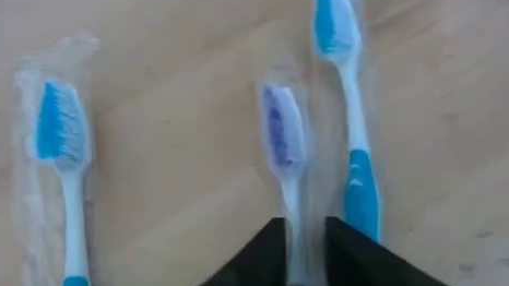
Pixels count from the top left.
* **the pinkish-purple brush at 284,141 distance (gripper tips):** 3.2 cm
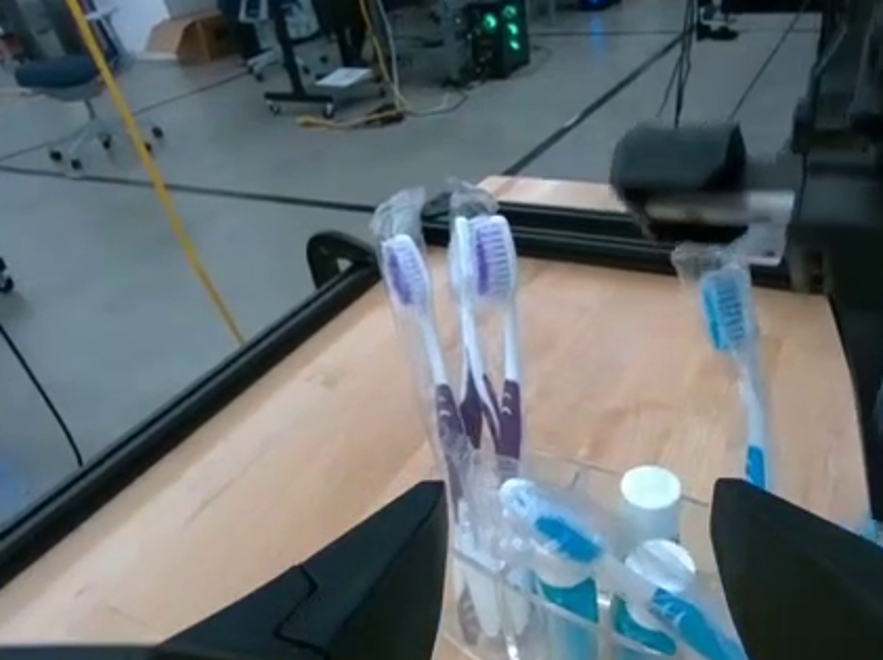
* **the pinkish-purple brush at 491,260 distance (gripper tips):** 16.0 cm
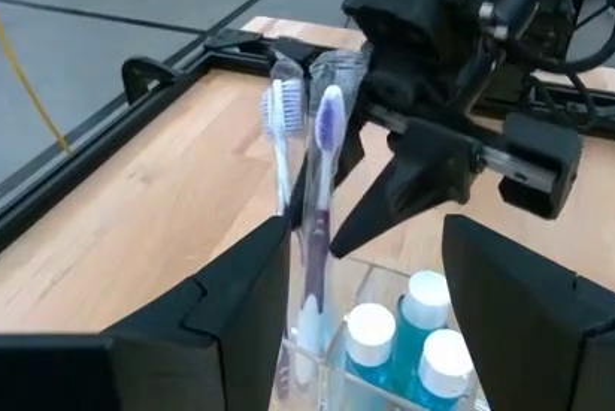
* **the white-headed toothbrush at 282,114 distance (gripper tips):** 15.7 cm
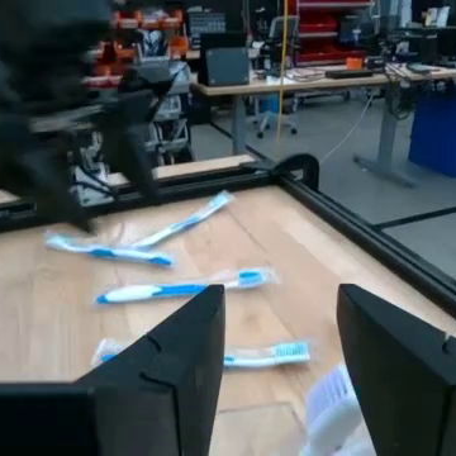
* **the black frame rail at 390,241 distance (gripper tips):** 43.7 cm
